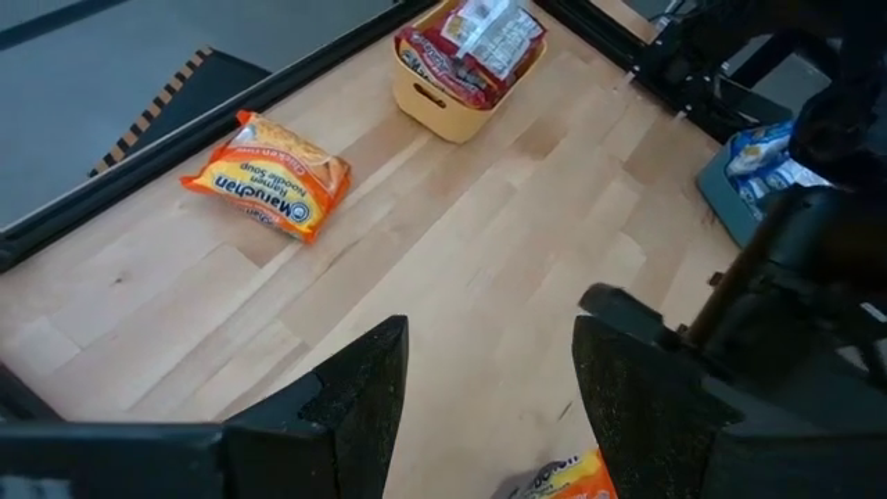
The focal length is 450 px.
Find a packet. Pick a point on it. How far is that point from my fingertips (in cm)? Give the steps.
Where the fingertips would meet: pixel (489, 333), depth ≈ 11.0 cm
Packet: pixel (272, 173), depth ≈ 44.6 cm
Forward = object depth - fingertip depth = 44.6 - 11.0 = 33.6 cm
Right of the fingertips ≈ -18.5 cm
Down from the fingertips ≈ -9.9 cm
Straight-line distance = √(forward² + right² + down²) = √(33.6² + (-18.5)² + (-9.9)²) = 39.6 cm
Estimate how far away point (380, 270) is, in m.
0.483
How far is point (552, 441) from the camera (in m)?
0.455
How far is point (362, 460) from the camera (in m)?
0.070
